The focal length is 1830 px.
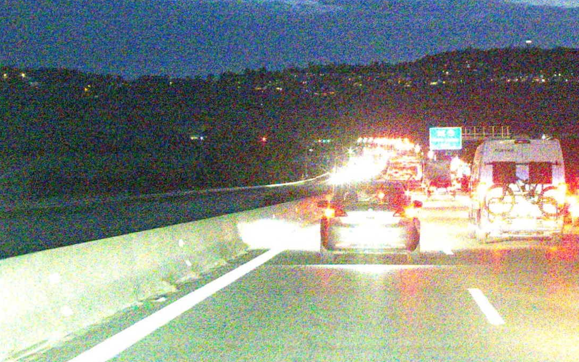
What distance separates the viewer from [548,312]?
66.1 ft

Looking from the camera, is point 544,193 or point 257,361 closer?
point 257,361

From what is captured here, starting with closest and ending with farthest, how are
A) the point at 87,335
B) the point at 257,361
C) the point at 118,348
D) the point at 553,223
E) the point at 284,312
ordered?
the point at 257,361
the point at 118,348
the point at 87,335
the point at 284,312
the point at 553,223

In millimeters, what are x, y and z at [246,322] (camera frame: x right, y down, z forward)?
(-444, 1454, 18996)

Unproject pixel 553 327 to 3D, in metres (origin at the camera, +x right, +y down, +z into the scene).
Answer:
(2.67, 1.47, 18.42)

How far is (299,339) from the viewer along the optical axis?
16.9 m

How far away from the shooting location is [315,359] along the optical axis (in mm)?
15111

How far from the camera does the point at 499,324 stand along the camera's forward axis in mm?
18725

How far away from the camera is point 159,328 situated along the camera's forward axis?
18.1 meters

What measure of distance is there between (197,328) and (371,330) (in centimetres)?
173

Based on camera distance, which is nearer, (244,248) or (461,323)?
(461,323)

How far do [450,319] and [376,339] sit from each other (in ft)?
7.94

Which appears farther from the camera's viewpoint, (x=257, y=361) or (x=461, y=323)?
(x=461, y=323)

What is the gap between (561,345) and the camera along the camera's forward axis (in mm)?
16452

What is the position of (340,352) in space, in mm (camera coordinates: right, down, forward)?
(441, 1461, 15693)

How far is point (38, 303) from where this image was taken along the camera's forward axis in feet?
53.2

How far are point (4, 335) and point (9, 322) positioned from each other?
0.30 meters

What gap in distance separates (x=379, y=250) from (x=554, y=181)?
11084 mm

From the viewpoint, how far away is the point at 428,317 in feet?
64.7

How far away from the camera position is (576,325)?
18646 millimetres

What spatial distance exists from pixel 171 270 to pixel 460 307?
196 inches

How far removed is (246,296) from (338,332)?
5516 mm

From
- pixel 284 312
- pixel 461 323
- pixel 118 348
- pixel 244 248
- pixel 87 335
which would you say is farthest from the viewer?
pixel 244 248
